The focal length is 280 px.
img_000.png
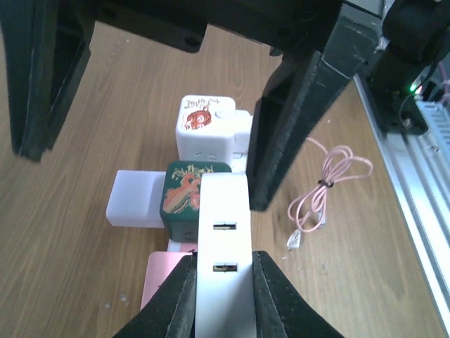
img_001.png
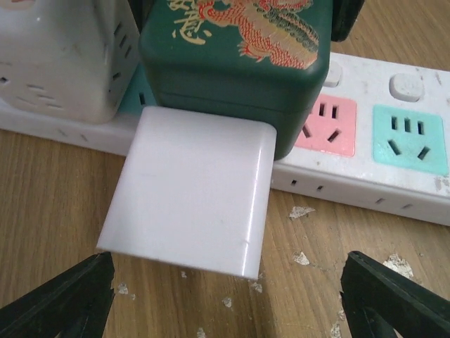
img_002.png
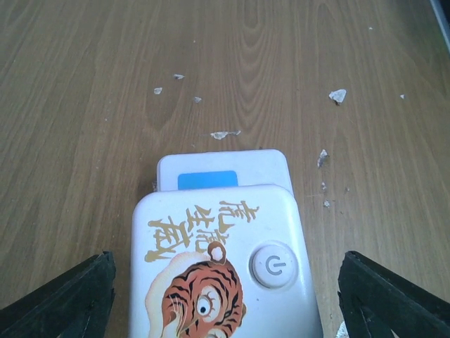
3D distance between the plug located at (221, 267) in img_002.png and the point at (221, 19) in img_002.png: 9.6 in
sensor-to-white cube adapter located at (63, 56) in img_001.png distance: 3.7 in
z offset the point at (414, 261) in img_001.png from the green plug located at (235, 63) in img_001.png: 2.5 in
